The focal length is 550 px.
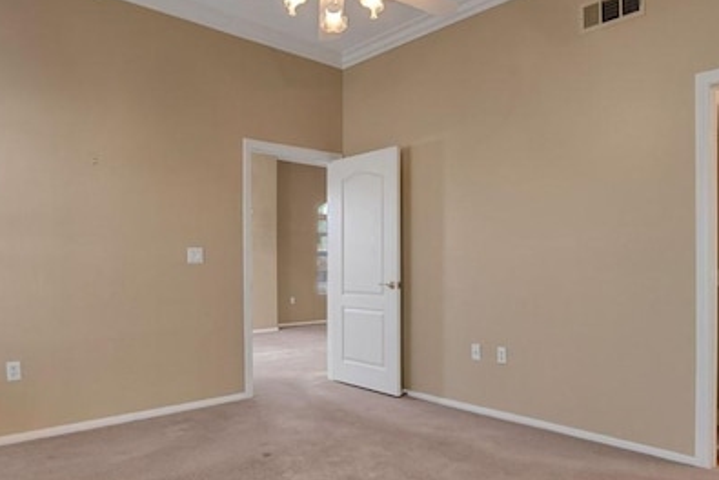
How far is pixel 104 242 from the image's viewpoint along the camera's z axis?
4.02 m

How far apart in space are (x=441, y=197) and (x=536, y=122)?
3.25ft

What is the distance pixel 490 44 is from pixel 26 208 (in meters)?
3.37

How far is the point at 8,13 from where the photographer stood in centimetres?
369

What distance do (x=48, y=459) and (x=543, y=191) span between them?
348 cm

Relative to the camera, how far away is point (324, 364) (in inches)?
239

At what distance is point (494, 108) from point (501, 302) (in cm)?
144

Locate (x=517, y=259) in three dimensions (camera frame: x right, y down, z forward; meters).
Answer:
(1.14, 0.14, 3.85)

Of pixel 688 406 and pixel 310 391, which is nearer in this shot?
pixel 688 406

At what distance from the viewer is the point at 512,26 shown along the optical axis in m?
3.95

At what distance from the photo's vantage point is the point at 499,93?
4018 mm

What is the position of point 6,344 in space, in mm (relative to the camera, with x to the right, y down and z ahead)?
(-2199, 664, 3606)

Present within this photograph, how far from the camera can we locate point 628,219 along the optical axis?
10.6 feet

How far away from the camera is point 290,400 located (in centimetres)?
452

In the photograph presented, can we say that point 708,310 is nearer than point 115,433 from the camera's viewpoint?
Yes

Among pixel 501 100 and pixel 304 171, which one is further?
pixel 304 171

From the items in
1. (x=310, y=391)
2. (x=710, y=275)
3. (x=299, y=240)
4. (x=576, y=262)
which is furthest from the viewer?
(x=299, y=240)

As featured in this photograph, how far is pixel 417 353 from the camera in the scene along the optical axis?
181 inches

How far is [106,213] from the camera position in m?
4.03

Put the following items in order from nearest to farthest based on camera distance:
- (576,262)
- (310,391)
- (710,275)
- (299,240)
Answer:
(710,275)
(576,262)
(310,391)
(299,240)

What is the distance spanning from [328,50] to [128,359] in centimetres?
317

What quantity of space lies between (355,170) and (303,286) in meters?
5.23

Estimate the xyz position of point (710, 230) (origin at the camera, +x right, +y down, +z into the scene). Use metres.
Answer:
(1.93, -0.05, 2.89)
